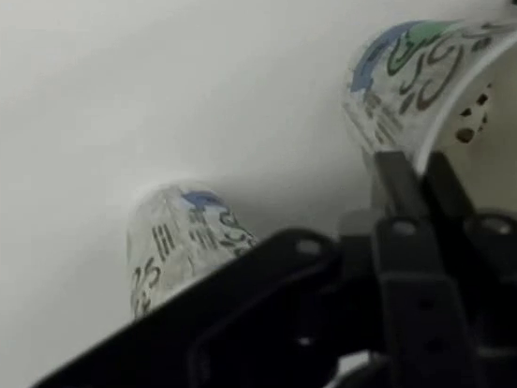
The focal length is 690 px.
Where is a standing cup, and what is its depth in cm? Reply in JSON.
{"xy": [182, 244], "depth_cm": 32.4}
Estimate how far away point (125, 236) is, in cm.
39.5
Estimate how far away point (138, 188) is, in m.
0.39
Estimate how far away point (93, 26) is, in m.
0.34
